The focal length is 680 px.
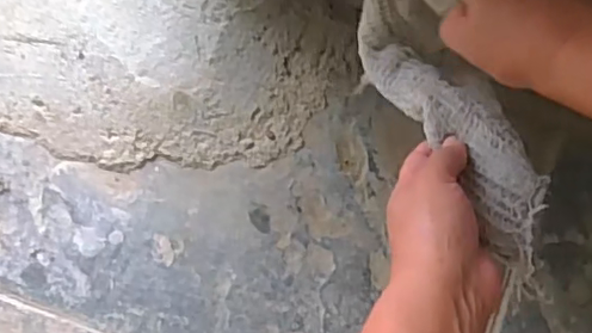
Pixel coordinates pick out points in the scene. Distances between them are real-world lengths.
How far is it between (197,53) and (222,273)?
7.47 inches

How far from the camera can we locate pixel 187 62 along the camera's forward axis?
0.60 metres

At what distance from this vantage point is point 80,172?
59.9cm

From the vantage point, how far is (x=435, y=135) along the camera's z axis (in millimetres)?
415

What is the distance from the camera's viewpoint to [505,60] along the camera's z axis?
344mm

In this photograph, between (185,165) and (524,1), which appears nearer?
(524,1)

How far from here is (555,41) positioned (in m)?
0.32

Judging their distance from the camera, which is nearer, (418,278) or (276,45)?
(418,278)

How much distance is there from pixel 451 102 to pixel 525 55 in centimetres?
8.6

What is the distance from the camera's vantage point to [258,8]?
1.980ft

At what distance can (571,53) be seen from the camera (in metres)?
0.31

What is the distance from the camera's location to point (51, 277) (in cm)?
58.3

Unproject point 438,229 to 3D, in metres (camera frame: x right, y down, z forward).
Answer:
(0.073, 0.032, 0.342)

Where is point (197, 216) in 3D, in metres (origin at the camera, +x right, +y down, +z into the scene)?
(-0.083, 0.043, 0.589)

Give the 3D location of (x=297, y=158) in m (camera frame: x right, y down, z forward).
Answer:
(0.002, -0.007, 0.593)

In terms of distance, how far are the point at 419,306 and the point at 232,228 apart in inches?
11.46

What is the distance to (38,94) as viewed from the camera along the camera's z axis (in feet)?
1.98

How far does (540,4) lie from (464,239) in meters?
0.12

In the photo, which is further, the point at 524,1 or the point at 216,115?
the point at 216,115

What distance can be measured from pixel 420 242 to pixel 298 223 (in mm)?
252

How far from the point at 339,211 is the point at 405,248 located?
0.797 feet
